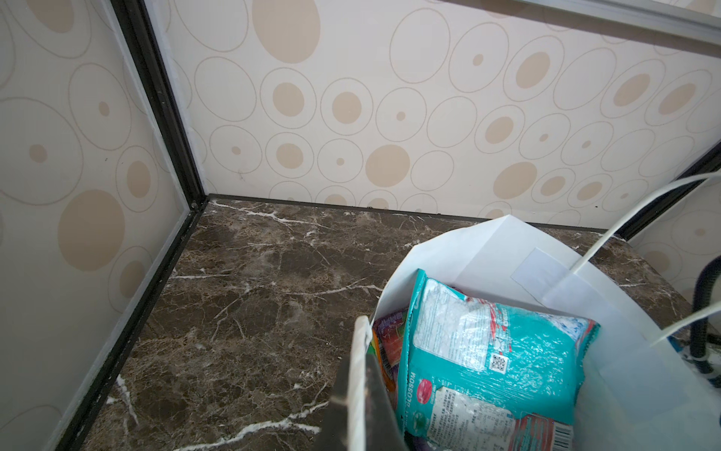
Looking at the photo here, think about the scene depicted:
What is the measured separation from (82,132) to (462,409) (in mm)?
514

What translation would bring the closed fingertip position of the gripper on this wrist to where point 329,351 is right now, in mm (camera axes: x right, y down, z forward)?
(-41, 129, 290)

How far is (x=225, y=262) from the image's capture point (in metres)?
0.459

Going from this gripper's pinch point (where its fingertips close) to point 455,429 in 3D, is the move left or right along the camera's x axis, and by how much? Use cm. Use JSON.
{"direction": "right", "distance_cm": 7.8}

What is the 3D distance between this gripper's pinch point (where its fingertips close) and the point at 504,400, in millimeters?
167

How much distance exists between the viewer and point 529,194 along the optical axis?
0.670 metres

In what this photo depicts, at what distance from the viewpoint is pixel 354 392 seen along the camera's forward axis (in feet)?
0.239

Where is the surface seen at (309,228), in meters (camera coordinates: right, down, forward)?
(-0.104, 0.006, 0.549)

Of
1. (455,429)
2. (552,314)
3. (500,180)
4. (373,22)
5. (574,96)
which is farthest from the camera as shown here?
(500,180)

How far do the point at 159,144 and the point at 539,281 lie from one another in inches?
24.51

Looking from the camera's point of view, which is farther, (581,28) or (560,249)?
(581,28)

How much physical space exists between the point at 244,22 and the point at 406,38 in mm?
263

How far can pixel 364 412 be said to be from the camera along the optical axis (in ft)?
0.224

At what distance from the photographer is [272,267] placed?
0.468 meters

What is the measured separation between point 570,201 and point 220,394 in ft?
2.919

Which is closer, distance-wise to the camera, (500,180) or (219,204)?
(219,204)

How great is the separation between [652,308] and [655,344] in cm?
58.9

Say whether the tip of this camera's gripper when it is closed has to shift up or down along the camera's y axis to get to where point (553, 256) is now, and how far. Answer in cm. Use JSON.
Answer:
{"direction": "up", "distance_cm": 2.5}

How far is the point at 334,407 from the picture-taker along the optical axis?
70mm

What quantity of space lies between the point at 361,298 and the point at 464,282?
222 mm

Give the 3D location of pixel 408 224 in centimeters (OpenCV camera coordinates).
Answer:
(12.4, -0.3, 61.1)

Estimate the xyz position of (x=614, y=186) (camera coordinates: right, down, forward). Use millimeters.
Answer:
(686, -96, 668)

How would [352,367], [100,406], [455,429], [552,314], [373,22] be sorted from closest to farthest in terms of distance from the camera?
1. [352,367]
2. [455,429]
3. [552,314]
4. [100,406]
5. [373,22]

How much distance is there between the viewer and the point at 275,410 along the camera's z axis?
1.069 feet

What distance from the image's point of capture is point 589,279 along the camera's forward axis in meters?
0.207

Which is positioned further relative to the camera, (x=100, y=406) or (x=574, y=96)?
(x=574, y=96)

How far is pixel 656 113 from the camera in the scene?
1.758ft
